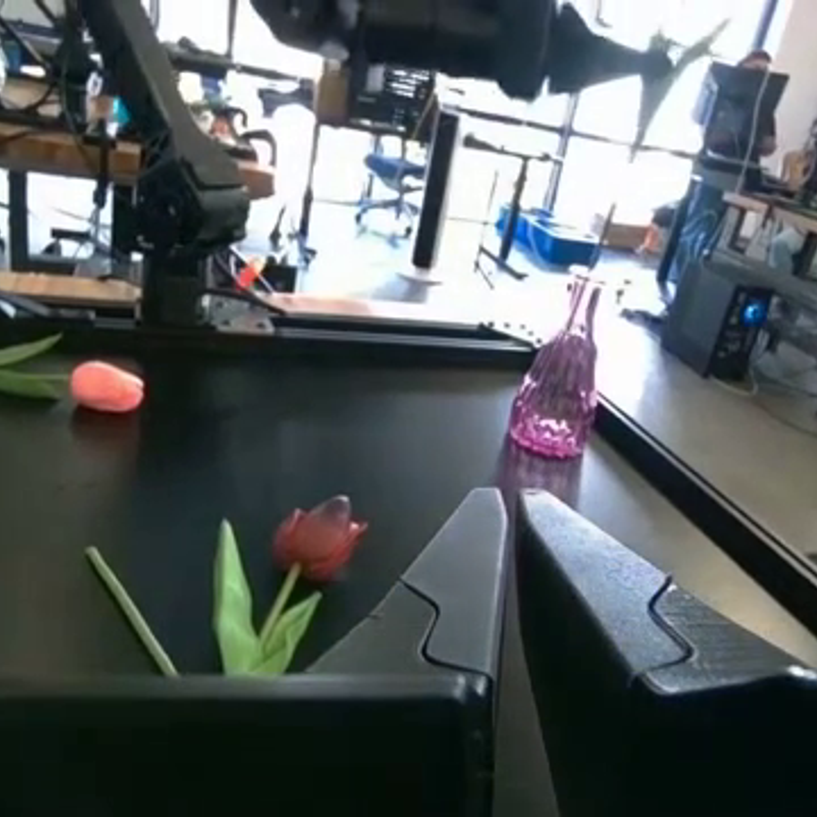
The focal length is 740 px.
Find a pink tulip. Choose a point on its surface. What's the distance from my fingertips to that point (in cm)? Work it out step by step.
Where the fingertips would meet: at (525, 528), depth: about 10.9 cm
Pink tulip: at (107, 389), depth: about 50.9 cm
Forward = object depth - fingertip depth = 50.9 - 10.9 = 40.0 cm
Right of the fingertips: about -24.9 cm
Down from the fingertips: about -2.7 cm
Total distance = sqrt(forward^2 + right^2 + down^2) = sqrt(40.0^2 + (-24.9)^2 + (-2.7)^2) = 47.2 cm
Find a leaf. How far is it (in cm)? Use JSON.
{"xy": [239, 645], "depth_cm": 32.7}
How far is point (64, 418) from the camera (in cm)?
49.9
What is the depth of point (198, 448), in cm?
49.8
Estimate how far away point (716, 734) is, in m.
0.048
